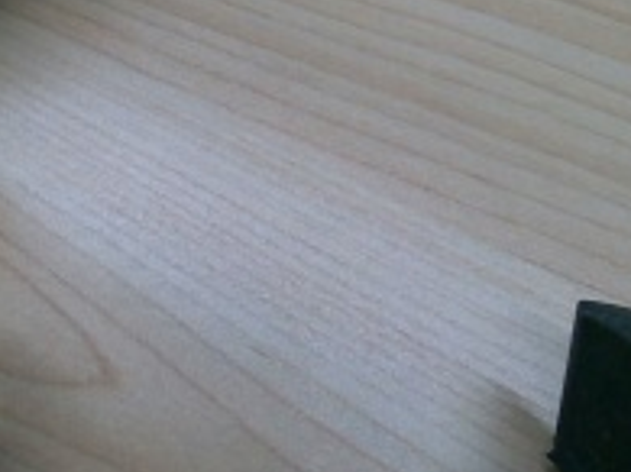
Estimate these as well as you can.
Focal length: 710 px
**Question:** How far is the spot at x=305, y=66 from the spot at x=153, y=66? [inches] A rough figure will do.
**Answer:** roughly 1 in

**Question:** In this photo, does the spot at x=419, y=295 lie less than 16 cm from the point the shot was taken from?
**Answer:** yep

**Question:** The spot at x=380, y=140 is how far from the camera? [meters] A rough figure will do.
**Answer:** roughly 0.13 m

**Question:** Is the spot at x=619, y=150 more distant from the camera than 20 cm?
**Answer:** nope

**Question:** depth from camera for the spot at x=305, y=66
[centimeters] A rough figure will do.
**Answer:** roughly 14 cm

